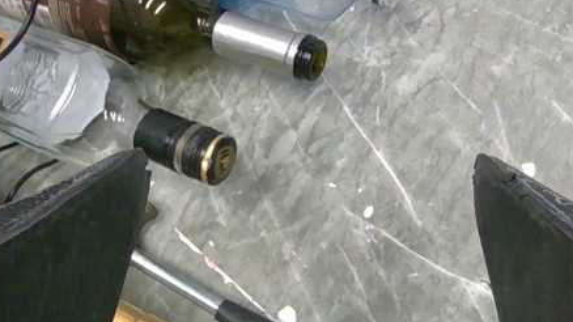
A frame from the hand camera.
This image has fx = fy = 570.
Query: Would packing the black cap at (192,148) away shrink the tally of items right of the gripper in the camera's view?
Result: no
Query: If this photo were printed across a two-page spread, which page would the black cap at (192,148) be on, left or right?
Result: left
